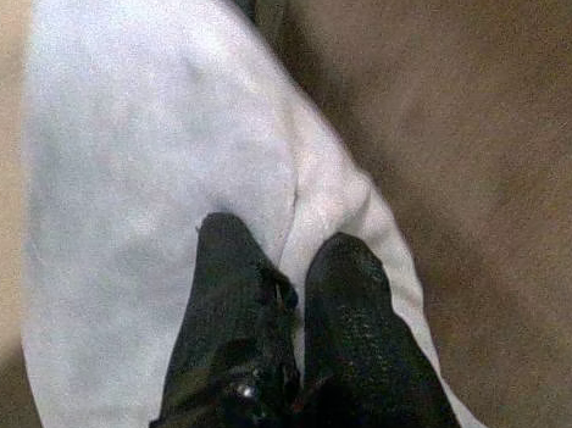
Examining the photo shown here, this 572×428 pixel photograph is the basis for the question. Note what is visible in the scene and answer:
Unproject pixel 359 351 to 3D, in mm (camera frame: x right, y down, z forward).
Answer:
(9, 18, 65)

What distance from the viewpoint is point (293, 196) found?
92 mm

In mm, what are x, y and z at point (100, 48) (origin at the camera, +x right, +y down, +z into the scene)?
(-54, -49, 140)

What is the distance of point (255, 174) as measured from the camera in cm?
9.6

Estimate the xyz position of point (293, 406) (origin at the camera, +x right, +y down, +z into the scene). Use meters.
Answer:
(0.001, 0.025, 0.064)

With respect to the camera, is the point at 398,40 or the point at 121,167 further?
the point at 398,40

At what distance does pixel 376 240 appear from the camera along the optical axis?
0.346ft

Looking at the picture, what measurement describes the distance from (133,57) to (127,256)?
53mm

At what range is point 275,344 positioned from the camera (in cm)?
6.5

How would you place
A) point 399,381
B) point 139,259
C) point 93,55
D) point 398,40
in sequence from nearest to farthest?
point 399,381, point 139,259, point 93,55, point 398,40

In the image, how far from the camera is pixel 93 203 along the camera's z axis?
0.430 feet

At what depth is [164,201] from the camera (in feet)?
0.364

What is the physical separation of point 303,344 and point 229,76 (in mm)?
61

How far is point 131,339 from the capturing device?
0.123m

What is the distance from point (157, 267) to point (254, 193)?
1.33 inches

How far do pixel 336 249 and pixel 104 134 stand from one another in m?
0.079

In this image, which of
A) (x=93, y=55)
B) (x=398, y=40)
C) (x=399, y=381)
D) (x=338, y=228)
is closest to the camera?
(x=399, y=381)

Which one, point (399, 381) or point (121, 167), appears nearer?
point (399, 381)

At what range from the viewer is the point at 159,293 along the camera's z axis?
11.4 centimetres

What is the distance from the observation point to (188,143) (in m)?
0.109

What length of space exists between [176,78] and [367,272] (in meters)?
0.068
